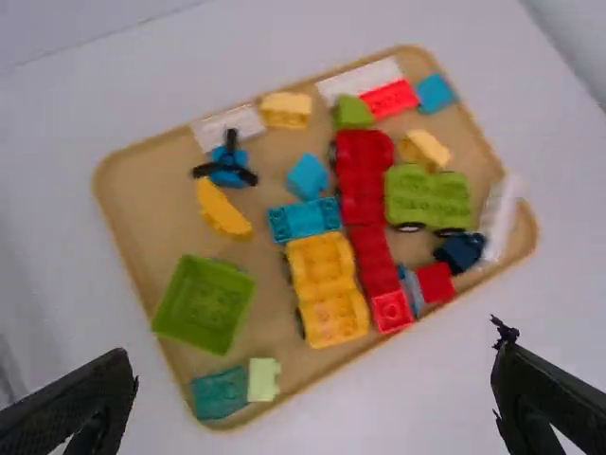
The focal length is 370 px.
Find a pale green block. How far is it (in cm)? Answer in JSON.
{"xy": [263, 370], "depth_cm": 28.9}
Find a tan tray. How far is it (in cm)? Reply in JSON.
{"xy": [142, 184], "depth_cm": 34.2}
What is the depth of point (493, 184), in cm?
39.5
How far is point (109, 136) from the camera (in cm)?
35.1
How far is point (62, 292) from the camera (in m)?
0.313
